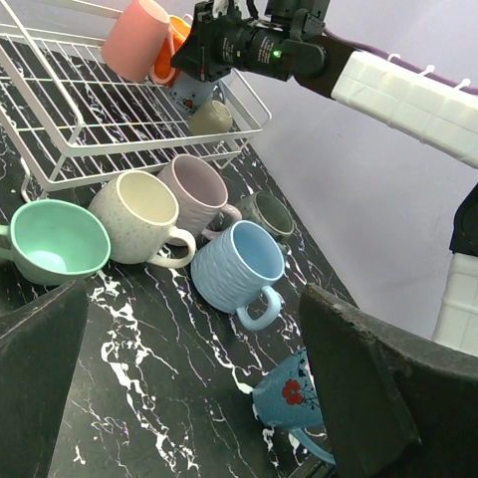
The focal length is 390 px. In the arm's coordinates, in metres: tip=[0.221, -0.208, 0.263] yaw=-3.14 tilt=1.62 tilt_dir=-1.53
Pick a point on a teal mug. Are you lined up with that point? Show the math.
Teal mug: pixel (58, 244)
Spot straight below the gripper: (4, 447)
Offset right in the image ≈ -0.016 m, after correcting for the viewing angle (in raw pixels, the point is right of the landing spot)
Offset up in the image ≈ 0.190 m
Image right, in the arm's axes = (cos(yaw), sin(yaw)) = (cos(-3.14), sin(-3.14)) = (-1.000, -0.002)
Image up, in the arm's axes = (-sin(yaw), cos(yaw)) = (0.002, -1.000)
Move = offset right × image right + offset up × image up = -0.016 × (-1.000, -0.002) + 0.190 × (0.002, -1.000) = (0.016, -0.190) m
Target = tip + move = (0.221, -0.208) + (0.016, -0.190) = (0.237, -0.398) m
Distance to move = √(0.016² + (-0.190)²) = 0.191 m
Lined up (within 0.02 m)? 0.191 ≥ 0.02, so no
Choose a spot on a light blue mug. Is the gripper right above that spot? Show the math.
Light blue mug: pixel (237, 268)
Spot straight below the gripper: (4, 447)
Offset right in the image ≈ 0.180 m
Offset up in the image ≈ 0.213 m
Image right, in the arm's axes = (cos(yaw), sin(yaw)) = (cos(-3.14), sin(-3.14)) = (-1.000, -0.002)
Image up, in the arm's axes = (-sin(yaw), cos(yaw)) = (0.002, -1.000)
Move = offset right × image right + offset up × image up = 0.180 × (-1.000, -0.002) + 0.213 × (0.002, -1.000) = (-0.180, -0.213) m
Target = tip + move = (0.221, -0.208) + (-0.180, -0.213) = (0.041, -0.421) m
Distance to move = √((-0.180)² + (-0.213)²) = 0.279 m
Lined up (within 0.02 m)? 0.279 ≥ 0.02, so no
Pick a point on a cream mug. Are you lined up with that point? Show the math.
Cream mug: pixel (148, 208)
Spot straight below the gripper: (4, 447)
Offset right in the image ≈ 0.061 m
Offset up in the image ≈ 0.256 m
Image right, in the arm's axes = (cos(yaw), sin(yaw)) = (cos(-3.14), sin(-3.14)) = (-1.000, -0.002)
Image up, in the arm's axes = (-sin(yaw), cos(yaw)) = (0.002, -1.000)
Move = offset right × image right + offset up × image up = 0.061 × (-1.000, -0.002) + 0.256 × (0.002, -1.000) = (-0.060, -0.256) m
Target = tip + move = (0.221, -0.208) + (-0.060, -0.256) = (0.161, -0.464) m
Distance to move = √((-0.060)² + (-0.256)²) = 0.263 m
Lined up (within 0.02 m)? 0.263 ≥ 0.02, so no
